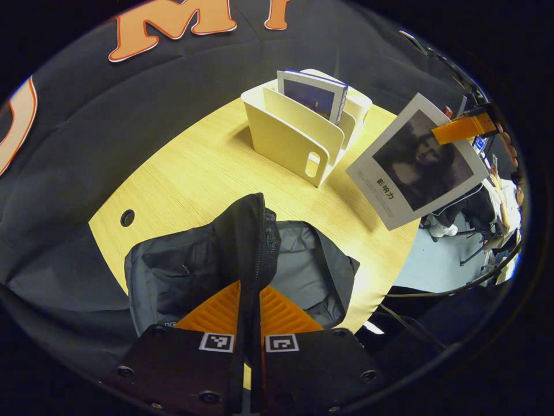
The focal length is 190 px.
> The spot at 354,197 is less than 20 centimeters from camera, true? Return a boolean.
False
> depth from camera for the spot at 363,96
Looks like 44.4 centimeters.
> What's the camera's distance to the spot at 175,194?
44.4 centimeters or so.
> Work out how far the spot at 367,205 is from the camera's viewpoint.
Roughly 44.9 centimeters.
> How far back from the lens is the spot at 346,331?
It's roughly 6.7 centimeters from the lens.
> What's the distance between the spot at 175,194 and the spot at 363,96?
The distance is about 67.3 centimeters.
